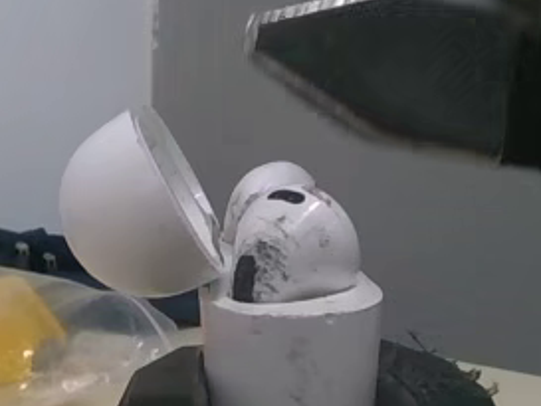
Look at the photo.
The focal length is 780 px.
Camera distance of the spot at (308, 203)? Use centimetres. 8.3
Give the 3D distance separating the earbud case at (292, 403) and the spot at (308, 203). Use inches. 0.8
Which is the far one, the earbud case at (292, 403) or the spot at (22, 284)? spot at (22, 284)
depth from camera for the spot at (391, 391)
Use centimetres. 8.0
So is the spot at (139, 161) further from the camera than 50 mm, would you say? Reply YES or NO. YES
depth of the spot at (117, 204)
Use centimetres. 8.1
